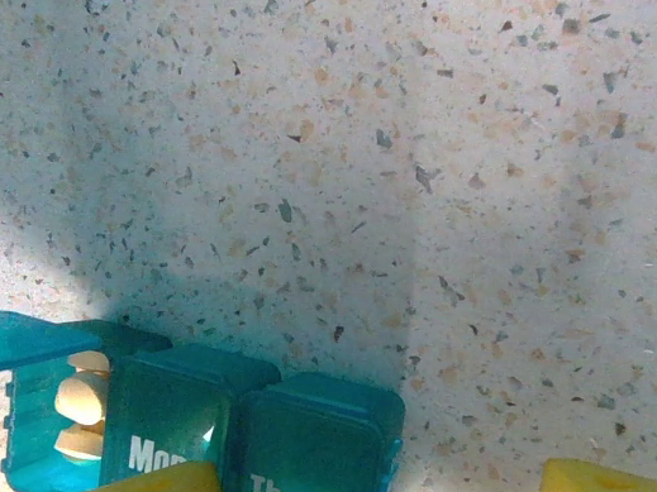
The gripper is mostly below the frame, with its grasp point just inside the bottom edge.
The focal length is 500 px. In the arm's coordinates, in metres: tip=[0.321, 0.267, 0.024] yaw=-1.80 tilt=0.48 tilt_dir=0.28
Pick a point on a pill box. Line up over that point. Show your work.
Pill box: at (303, 448)
Where the gripper would land: (378, 484)
Error right in the image: about -0.013 m
Error up in the image: about 0.008 m
Image right, in the arm's axes = (cos(yaw), sin(yaw)) = (cos(-1.80), sin(-1.80)) = (-0.227, -0.974)
Image up, in the arm's axes = (-sin(yaw), cos(yaw)) = (0.974, -0.227)
Move = error right * image right + error up * image up = -0.013 * (-0.227, -0.974) + 0.008 * (0.974, -0.227) = (0.011, 0.011) m
Goal = tip + move = (0.321, 0.267) + (0.011, 0.011) = (0.332, 0.278) m
Distance to move = sqrt(0.011^2 + 0.011^2) = 0.016 m
Lined up before moving (within 0.02 m)? 0.016 < 0.02, so yes
